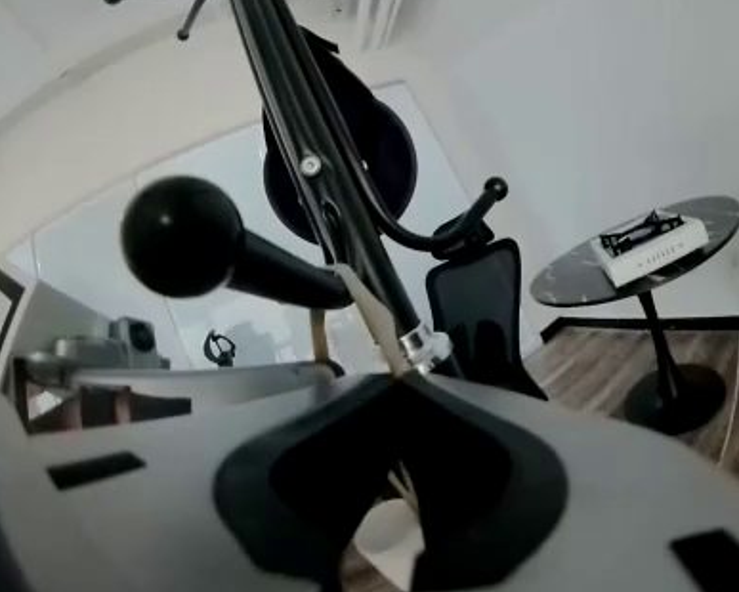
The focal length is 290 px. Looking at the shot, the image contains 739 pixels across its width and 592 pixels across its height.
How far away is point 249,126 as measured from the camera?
1.720 metres

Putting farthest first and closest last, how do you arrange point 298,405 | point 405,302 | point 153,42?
point 153,42
point 405,302
point 298,405

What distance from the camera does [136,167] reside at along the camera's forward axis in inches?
64.20

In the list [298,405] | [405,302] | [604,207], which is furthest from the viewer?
[604,207]

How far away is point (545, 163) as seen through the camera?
142.1 centimetres

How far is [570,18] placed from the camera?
2.476 ft

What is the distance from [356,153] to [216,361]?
5.396 feet

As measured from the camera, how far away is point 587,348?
1.634 meters

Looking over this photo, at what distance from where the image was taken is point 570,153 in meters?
1.232

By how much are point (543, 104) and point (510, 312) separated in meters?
1.258

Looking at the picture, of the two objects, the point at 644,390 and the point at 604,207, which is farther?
the point at 604,207

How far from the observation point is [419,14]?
5.192 feet

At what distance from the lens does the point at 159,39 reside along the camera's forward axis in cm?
152.0

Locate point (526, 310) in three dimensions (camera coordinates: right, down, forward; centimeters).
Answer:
(117.2, 14.5, 202.2)

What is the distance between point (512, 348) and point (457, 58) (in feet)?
6.531

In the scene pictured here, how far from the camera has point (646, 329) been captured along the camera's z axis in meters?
1.337

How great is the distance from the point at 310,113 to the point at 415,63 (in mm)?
2496

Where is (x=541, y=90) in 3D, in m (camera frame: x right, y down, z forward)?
(0.957, -1.102, 1.160)

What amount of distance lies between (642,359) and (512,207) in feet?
4.252

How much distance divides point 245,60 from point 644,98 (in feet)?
8.487

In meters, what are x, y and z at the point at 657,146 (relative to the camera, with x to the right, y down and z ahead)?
(1.252, -0.578, 0.777)

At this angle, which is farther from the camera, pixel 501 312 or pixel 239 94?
pixel 239 94

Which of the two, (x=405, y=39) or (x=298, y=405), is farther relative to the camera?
(x=405, y=39)
